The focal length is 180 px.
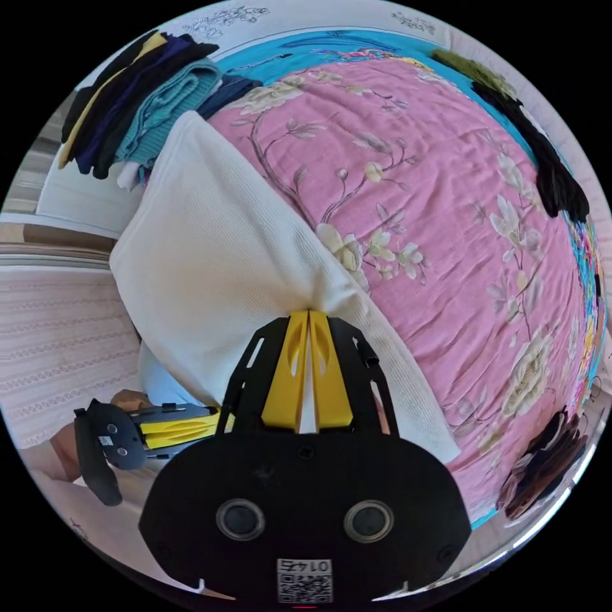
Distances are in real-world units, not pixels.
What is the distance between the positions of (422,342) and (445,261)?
0.109 metres

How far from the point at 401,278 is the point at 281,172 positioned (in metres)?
0.211

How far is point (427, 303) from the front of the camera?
0.631 ft

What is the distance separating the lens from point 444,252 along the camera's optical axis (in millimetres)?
183

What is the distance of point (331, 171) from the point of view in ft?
0.625

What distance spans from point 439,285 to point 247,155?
1.098 ft

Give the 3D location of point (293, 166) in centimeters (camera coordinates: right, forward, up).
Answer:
(-1.5, 19.7, 19.7)

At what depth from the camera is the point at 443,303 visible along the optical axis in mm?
190

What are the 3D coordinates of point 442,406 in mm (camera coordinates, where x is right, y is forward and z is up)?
(205, 197, -141)

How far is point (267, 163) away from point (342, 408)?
294 mm

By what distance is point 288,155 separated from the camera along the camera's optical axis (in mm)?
197

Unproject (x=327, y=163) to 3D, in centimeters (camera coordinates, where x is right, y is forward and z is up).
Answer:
(3.2, 19.0, 19.8)

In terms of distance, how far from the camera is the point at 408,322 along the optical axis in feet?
0.648

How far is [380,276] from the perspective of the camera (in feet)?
0.643

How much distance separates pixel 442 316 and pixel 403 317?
0.191ft

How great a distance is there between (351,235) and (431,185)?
150 millimetres

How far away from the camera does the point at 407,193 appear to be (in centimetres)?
18.0

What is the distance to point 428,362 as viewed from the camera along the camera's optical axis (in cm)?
19.9
